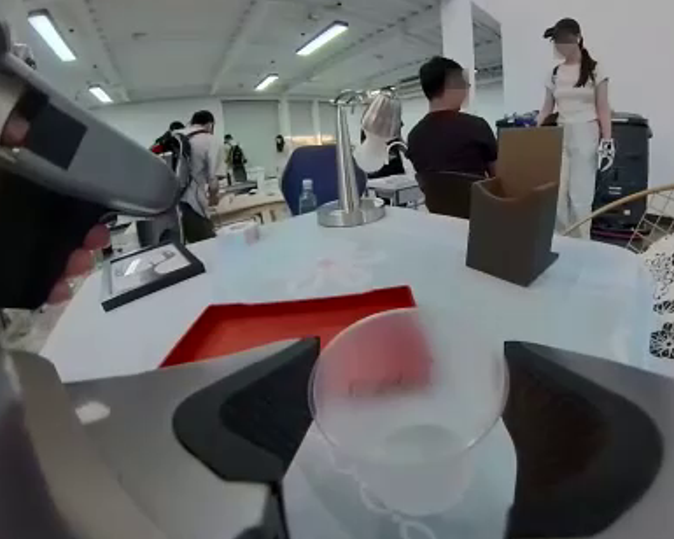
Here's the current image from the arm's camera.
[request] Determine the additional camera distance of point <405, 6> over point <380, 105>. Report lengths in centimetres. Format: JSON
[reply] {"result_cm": 181.0}
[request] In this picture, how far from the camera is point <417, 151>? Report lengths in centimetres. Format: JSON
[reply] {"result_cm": 109.4}
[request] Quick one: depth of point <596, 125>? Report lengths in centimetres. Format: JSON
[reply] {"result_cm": 86.8}
